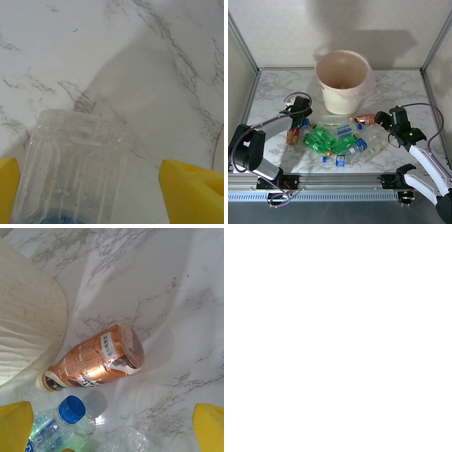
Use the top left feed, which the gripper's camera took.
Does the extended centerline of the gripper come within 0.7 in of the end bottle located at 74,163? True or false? false
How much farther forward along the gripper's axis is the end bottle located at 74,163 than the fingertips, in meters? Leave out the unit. 0.040
